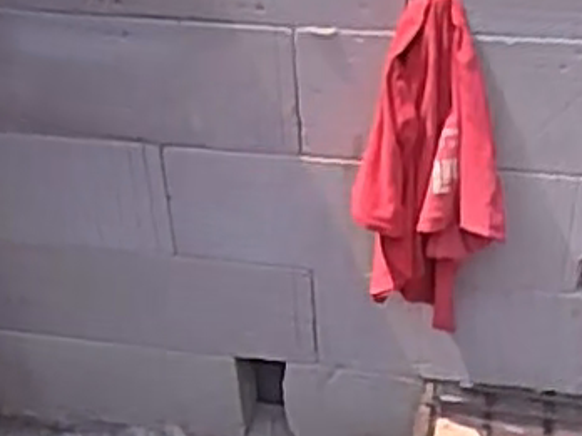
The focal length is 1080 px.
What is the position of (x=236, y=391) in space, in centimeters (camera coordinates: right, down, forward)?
(-9.8, 31.3, 196.3)

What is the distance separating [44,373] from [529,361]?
0.887 m

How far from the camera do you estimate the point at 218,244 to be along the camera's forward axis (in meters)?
1.736

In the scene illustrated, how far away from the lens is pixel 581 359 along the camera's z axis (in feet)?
5.522

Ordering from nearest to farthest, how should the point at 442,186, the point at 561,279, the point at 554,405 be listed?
the point at 442,186, the point at 561,279, the point at 554,405

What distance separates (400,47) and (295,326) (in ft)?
2.109

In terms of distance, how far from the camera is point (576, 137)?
1417mm

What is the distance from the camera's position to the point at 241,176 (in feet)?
5.268

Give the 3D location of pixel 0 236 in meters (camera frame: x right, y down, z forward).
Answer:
(-0.482, 0.030, 1.813)

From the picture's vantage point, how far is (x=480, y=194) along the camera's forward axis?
1.401m

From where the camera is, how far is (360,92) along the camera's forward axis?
1.466 m

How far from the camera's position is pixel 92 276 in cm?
184.4

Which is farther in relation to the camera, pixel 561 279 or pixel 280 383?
pixel 280 383

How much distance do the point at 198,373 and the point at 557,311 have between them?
0.670 m

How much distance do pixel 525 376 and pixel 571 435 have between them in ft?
0.373

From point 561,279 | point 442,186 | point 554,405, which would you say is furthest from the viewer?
point 554,405

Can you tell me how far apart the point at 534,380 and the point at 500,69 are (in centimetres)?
59.7

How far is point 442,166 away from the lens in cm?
139.7

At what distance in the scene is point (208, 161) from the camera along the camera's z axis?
1607mm

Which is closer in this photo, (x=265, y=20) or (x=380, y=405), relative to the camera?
(x=265, y=20)

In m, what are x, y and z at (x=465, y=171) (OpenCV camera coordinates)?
(0.225, -0.060, 1.392)

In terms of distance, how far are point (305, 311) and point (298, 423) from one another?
0.979 feet
